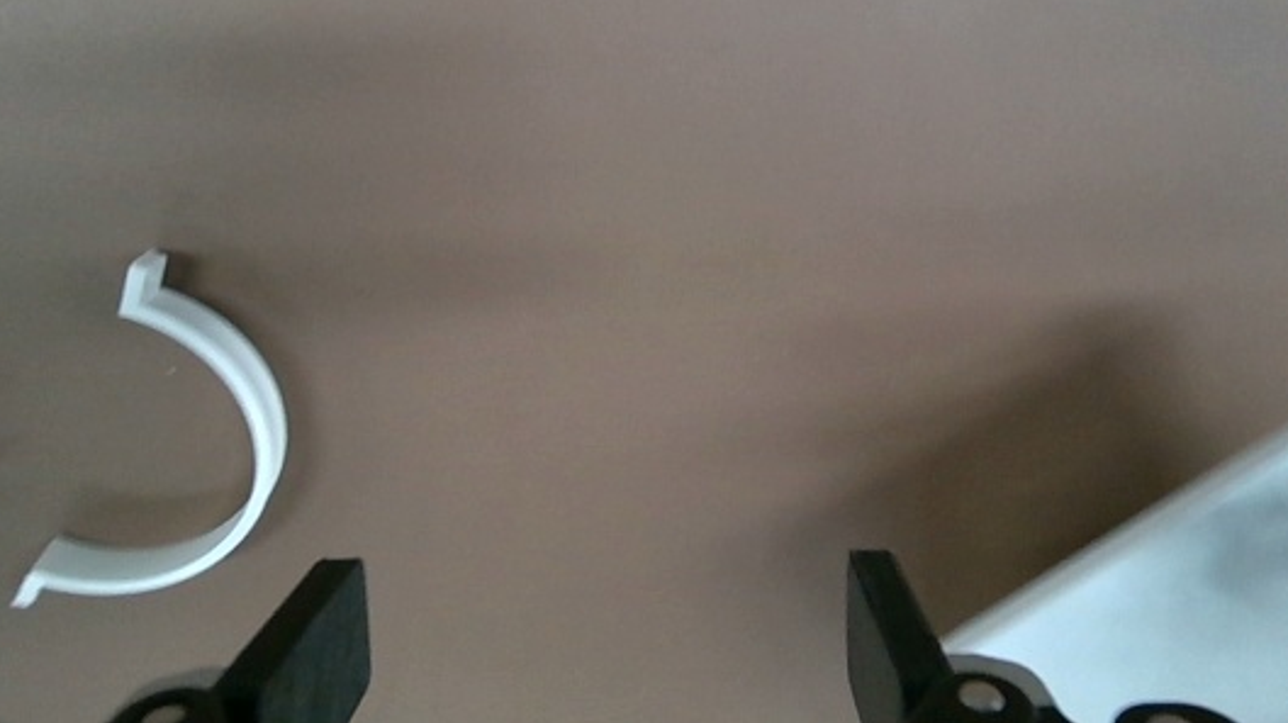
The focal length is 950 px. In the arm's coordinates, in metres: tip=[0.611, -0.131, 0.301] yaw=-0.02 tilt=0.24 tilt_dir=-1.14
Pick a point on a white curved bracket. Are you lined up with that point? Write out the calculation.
White curved bracket: pixel (91, 570)
Going straight down, the gripper lands at: (578, 170)
Offset right in the picture ≈ -0.253 m
Offset up in the picture ≈ -0.190 m
Picture right, in the arm's axes = (cos(yaw), sin(yaw)) = (cos(-0.02), sin(-0.02)) = (1.000, -0.020)
Picture up, in the arm's axes = (-sin(yaw), cos(yaw)) = (0.020, 1.000)
Move = offset right × picture right + offset up × picture up = -0.253 × (1.000, -0.020) + (-0.190) × (0.020, 1.000) = (-0.257, -0.185) m
Goal = tip + move = (0.611, -0.131) + (-0.257, -0.185) = (0.354, -0.316) m
Distance to move = √((-0.257)² + (-0.185)²) = 0.317 m
Lined up (within 0.02 m)? 0.317 ≥ 0.02, so no
